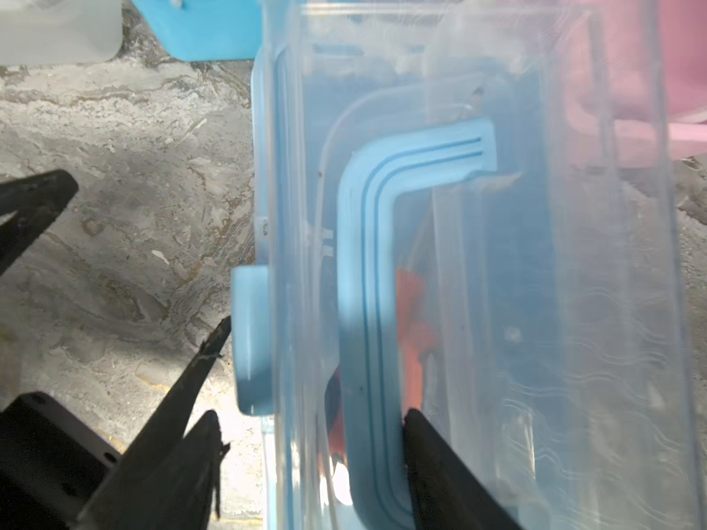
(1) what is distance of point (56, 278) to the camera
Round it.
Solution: 18 centimetres
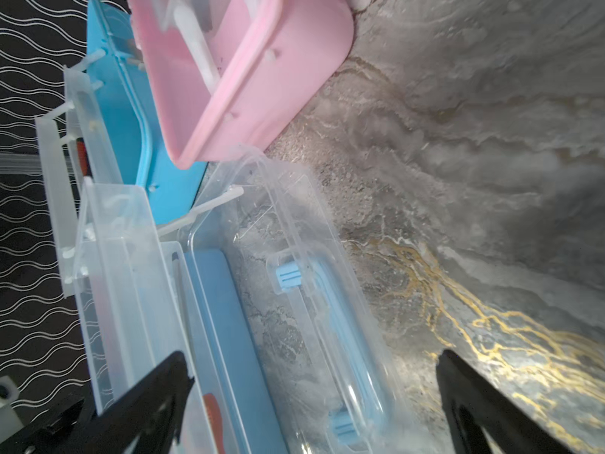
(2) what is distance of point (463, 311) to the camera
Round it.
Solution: 13 centimetres
